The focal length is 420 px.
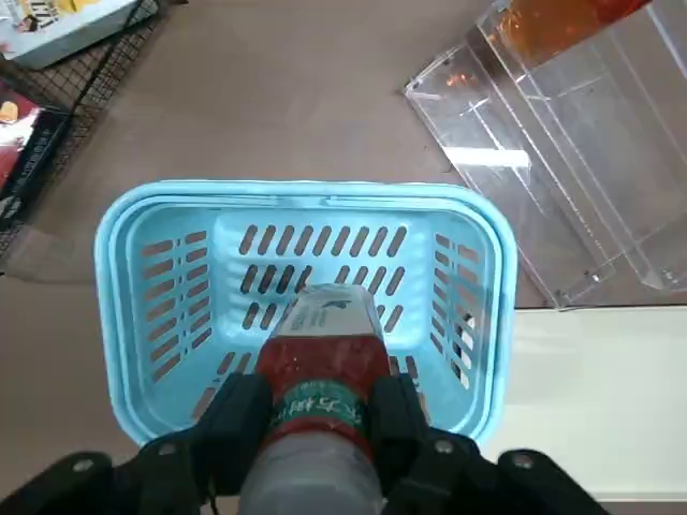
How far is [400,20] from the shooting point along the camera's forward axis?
442mm

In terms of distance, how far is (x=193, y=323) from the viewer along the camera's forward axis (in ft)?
1.47

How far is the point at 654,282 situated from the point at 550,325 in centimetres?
12.9

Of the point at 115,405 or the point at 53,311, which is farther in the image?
the point at 53,311

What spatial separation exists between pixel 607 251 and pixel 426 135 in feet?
0.83

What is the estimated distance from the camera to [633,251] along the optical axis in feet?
1.59

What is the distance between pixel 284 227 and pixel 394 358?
20.0 centimetres

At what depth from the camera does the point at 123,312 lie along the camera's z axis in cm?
33.0

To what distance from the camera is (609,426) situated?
527 millimetres

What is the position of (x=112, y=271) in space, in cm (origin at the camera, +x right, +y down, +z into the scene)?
(-18.1, 0.8, 31.9)

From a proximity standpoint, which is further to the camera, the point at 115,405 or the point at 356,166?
the point at 356,166

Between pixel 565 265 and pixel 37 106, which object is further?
pixel 565 265

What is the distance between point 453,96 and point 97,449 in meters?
0.64

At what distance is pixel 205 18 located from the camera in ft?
1.46

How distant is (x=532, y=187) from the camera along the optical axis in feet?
1.55

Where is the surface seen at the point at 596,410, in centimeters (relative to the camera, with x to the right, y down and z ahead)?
(31.7, 18.9, 52.3)

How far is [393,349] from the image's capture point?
19.96 inches
